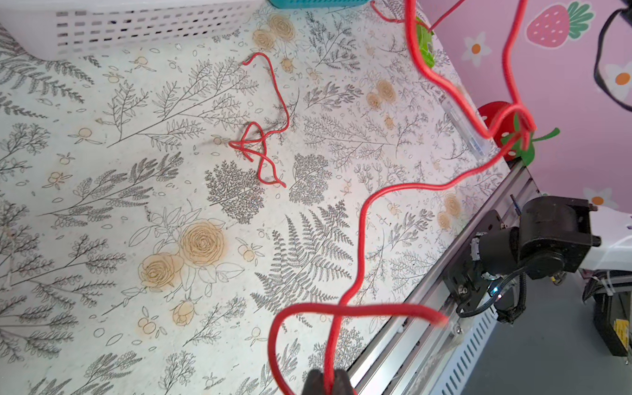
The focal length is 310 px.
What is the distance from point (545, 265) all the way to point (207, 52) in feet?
1.534

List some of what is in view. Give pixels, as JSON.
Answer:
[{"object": "red cable", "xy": [362, 230]}]

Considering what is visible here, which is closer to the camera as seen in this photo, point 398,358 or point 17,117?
point 17,117

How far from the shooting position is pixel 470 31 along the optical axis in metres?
0.624

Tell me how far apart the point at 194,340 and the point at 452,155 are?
0.460 m

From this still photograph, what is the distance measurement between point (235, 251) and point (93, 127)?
5.99 inches

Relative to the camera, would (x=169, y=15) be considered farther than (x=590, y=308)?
No

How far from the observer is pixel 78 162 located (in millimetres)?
258

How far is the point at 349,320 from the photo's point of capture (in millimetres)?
334

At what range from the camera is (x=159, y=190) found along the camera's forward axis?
11.07 inches

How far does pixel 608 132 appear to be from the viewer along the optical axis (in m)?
0.531

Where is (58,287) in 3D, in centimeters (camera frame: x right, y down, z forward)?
(-18.3, 6.0, 23.0)

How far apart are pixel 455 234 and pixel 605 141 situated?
1.151 feet

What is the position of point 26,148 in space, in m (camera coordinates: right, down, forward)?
(-0.216, -0.034, 0.245)

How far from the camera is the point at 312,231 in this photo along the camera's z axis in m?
0.343

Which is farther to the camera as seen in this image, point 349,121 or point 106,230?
point 349,121

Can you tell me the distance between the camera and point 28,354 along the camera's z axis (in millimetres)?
212

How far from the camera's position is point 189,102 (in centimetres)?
31.9
